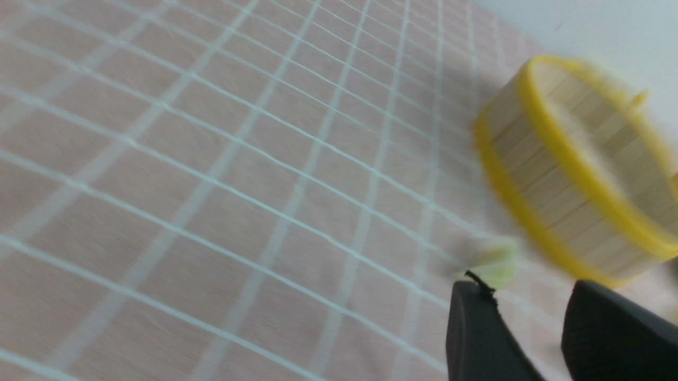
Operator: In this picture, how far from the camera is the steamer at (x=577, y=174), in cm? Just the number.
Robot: 35
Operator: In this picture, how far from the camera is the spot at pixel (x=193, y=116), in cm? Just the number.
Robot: 28
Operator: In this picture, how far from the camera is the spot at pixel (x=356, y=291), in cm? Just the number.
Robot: 29
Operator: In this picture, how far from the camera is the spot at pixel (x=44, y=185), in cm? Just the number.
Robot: 19
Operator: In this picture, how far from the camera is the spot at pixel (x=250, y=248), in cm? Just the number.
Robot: 25
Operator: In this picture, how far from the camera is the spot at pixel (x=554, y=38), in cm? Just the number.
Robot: 70
